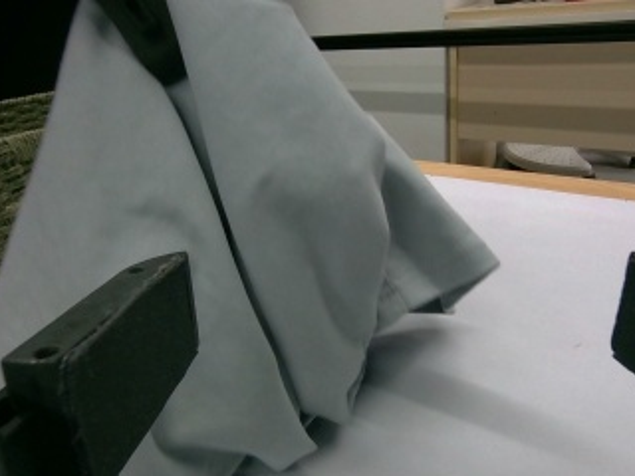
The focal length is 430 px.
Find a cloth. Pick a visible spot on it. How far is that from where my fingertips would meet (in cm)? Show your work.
Where the fingertips would meet: at (398, 262), depth ≈ 11.2 cm
Cloth: at (360, 250), depth ≈ 17.7 cm
Forward = object depth − fingertip depth = 17.7 − 11.2 = 6.5 cm
Right of the fingertips ≈ -1.1 cm
Down from the fingertips ≈ -0.1 cm
Total distance = √(forward² + right² + down²) = √(6.5² + (-1.1)² + (-0.1)²) = 6.6 cm
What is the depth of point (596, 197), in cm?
41.7
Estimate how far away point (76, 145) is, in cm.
16.6
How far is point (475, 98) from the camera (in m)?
1.499
